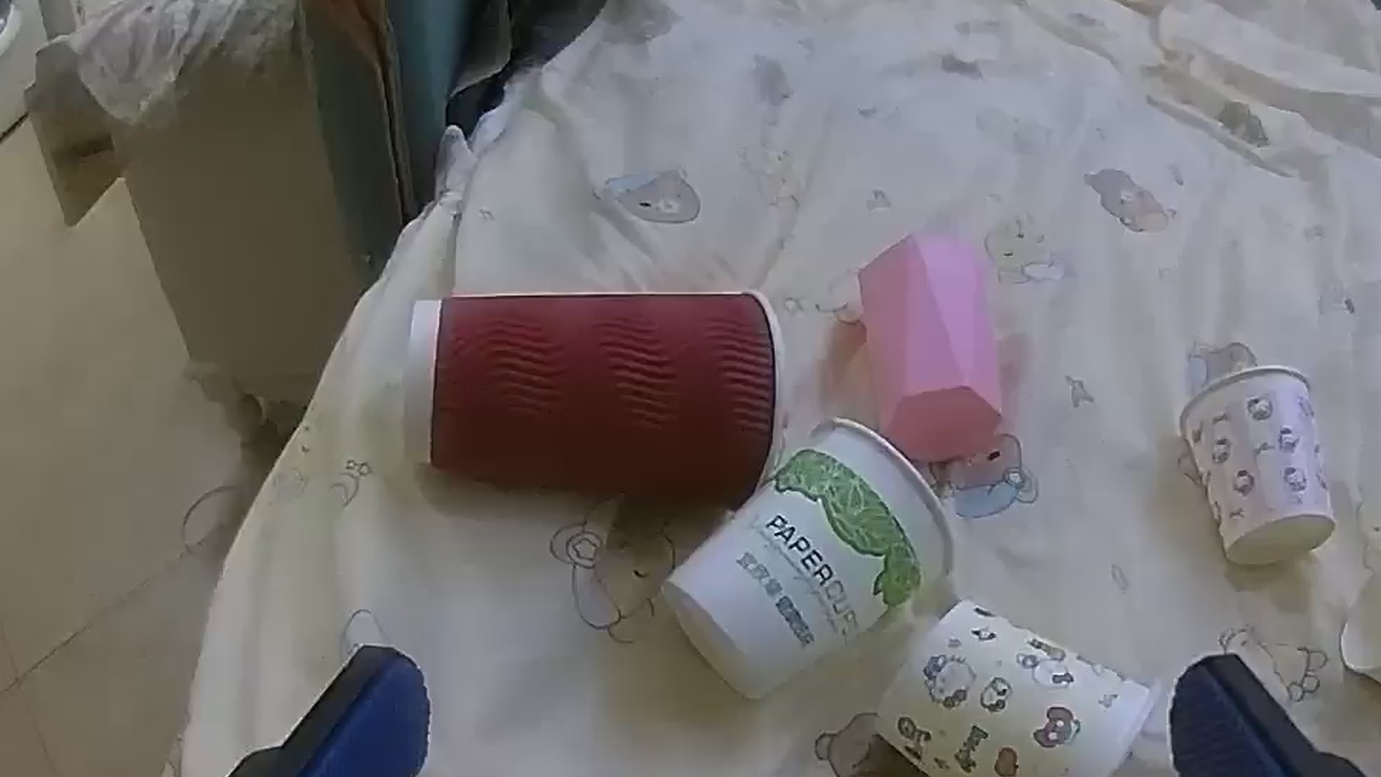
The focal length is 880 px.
### Sweeping your eyes across from the left edge, would the patterned cup at pixel (1253, 435) be seen before or after the midpoint?
After

### If the arm is centered on the red ribbed cup at pixel (597, 397) and needs to be centered on the patterned cup at pixel (1253, 435), does it move left or right in the camera view?
Right

### After turning the image a quarter turn counterclockwise, would the red ribbed cup at pixel (597, 397) sit below or above the pink cup at pixel (929, 325)?
Below

### If the camera pans steadily, which direction, right or left, makes the pink cup at pixel (929, 325) drop out of view soonest?
Left

